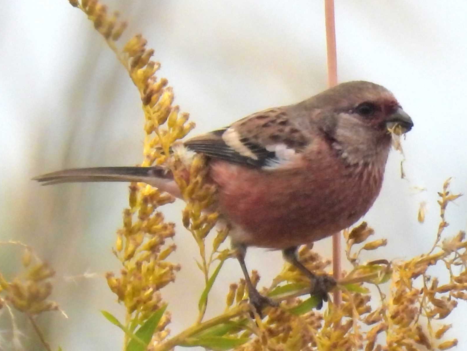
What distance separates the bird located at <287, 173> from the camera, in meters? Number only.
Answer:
0.404
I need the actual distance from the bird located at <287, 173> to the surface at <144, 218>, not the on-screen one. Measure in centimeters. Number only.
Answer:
12.7
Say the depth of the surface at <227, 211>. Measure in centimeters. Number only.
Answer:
39.4
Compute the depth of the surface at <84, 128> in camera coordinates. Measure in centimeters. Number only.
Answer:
32.2
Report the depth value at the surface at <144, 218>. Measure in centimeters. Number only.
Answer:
28.4
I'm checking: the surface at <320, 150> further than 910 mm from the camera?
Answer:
no
